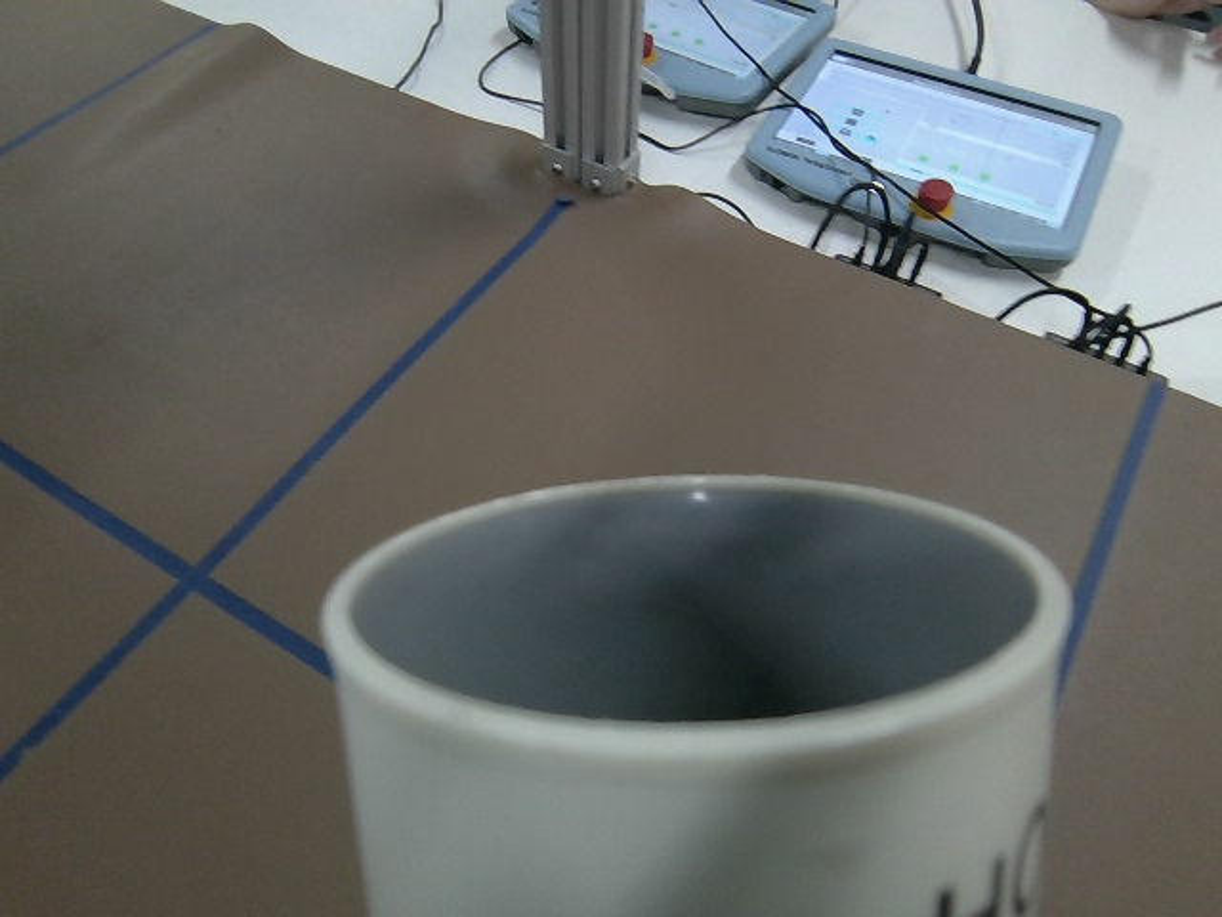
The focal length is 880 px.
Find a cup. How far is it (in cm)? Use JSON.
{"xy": [718, 696], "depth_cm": 14.5}
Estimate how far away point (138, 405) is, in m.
0.520
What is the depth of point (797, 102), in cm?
83.4
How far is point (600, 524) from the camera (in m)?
0.142
